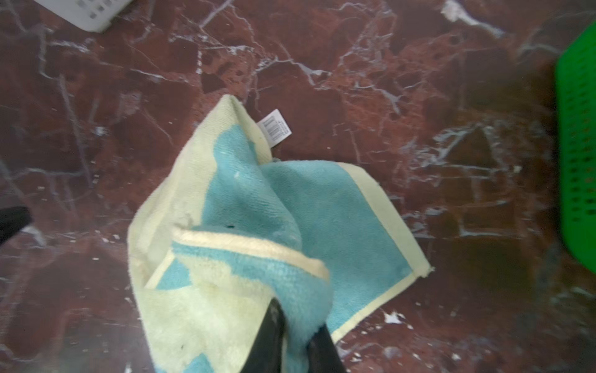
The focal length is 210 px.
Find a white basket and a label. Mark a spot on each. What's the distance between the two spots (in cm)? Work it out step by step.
White basket: at (90, 14), depth ≈ 22.7 cm
Label: at (274, 127), depth ≈ 21.1 cm
Offset across the image ≈ 23.3 cm
Depth offset = 22.7 - 21.1 = 1.6 cm
Straight-line distance = √(offset across the image² + depth offset²) = √(23.3² + 1.6²) = 23.4 cm
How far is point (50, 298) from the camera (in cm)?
19.4
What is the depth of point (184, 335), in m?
0.155
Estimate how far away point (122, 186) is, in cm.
21.1
